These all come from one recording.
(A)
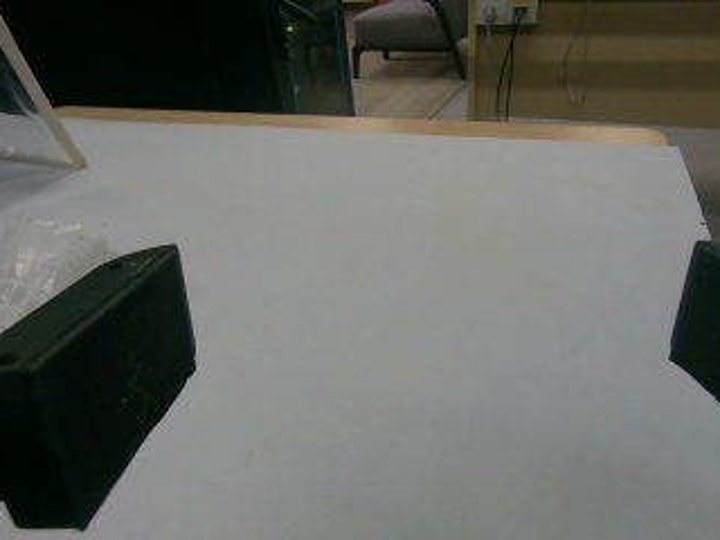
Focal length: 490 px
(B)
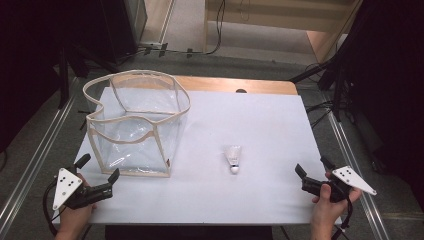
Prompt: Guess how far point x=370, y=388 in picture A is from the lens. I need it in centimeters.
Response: Around 20.3 cm

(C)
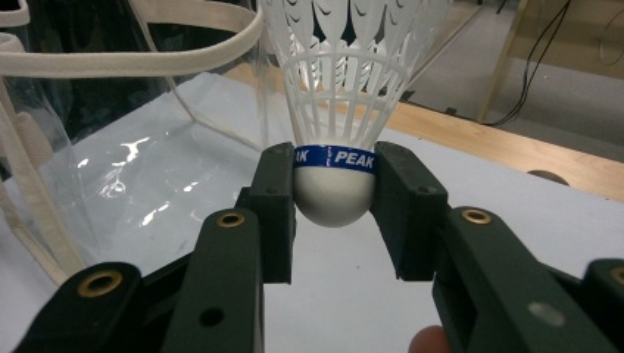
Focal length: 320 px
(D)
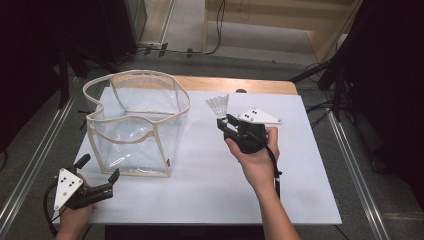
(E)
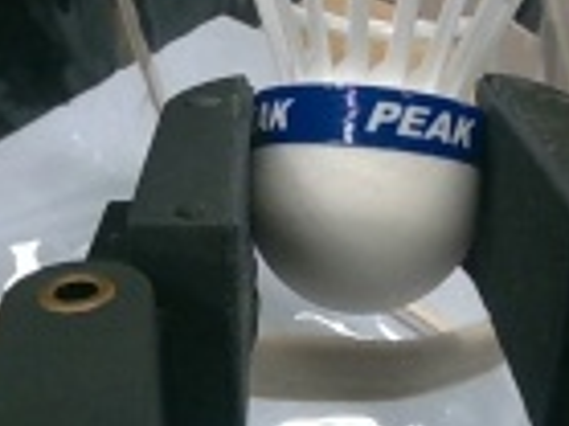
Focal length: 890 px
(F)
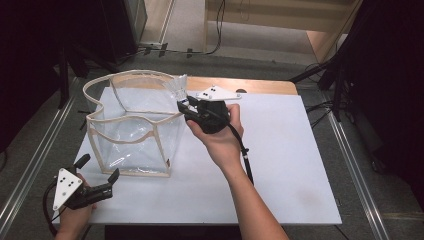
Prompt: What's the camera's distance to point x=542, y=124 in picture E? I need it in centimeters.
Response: Around 9.4 cm

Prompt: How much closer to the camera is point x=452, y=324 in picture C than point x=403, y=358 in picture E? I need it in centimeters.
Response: 3.2 cm

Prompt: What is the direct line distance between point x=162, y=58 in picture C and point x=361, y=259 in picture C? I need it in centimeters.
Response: Around 22.9 cm

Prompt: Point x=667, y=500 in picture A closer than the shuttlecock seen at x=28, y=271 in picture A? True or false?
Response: True

